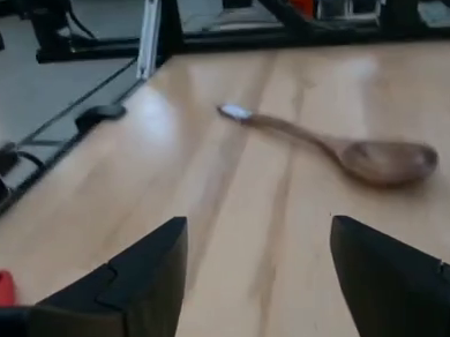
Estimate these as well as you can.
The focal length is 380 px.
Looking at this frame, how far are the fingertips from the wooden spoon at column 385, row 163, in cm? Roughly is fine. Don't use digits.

Twenty centimetres.

